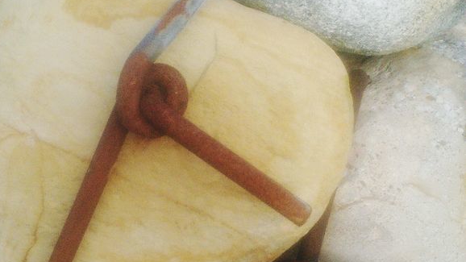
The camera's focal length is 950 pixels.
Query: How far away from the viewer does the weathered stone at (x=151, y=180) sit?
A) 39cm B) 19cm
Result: A)
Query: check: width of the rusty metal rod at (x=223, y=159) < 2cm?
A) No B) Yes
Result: B)
